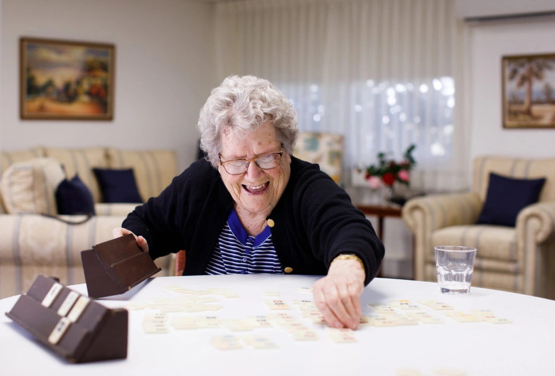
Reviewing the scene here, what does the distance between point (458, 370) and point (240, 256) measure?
0.91 meters

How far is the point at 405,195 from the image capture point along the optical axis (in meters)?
5.02

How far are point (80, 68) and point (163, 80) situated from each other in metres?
0.87

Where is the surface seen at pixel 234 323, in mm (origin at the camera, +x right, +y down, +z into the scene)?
(-86, 271, 1189)

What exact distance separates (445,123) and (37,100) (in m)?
3.66

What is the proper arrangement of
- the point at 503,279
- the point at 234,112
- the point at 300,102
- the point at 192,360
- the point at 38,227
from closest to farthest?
the point at 192,360 → the point at 234,112 → the point at 38,227 → the point at 503,279 → the point at 300,102

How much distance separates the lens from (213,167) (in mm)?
1892

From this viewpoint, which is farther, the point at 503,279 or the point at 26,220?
the point at 503,279

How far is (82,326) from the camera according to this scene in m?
1.00

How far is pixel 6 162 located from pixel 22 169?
1.37 metres

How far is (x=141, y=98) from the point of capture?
600cm

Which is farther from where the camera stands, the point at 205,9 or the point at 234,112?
the point at 205,9

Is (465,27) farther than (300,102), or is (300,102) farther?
(300,102)

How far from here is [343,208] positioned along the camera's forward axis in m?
1.56

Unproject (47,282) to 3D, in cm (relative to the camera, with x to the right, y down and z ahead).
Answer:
(-44, 18, 113)

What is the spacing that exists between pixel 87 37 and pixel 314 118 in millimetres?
2315

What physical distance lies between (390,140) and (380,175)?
0.55m

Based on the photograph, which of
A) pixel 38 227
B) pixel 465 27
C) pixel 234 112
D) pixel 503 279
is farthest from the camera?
pixel 465 27

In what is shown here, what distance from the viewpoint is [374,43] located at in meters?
5.51

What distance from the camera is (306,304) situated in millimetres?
1345

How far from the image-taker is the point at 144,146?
605cm

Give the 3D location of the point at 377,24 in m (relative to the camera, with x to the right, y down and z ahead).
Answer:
(0.92, -1.51, 5.48)

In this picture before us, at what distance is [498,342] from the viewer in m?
1.12
